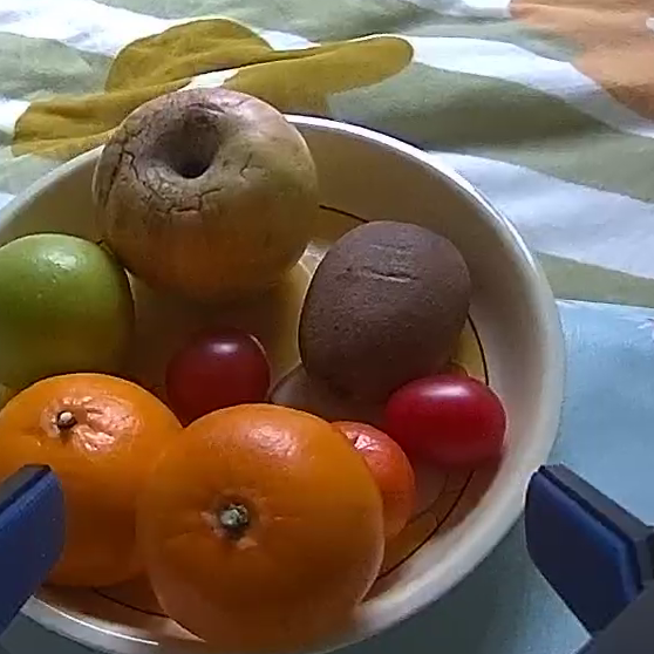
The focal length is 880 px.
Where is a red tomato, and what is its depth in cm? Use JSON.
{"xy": [450, 421], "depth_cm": 23.8}
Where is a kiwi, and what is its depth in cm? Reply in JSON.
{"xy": [385, 305], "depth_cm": 25.7}
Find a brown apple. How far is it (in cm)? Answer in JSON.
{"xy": [203, 177], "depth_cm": 26.5}
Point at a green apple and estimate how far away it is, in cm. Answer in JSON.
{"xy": [46, 305], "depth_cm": 25.2}
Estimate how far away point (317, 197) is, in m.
0.28
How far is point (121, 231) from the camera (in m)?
0.27
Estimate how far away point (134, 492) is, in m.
0.21
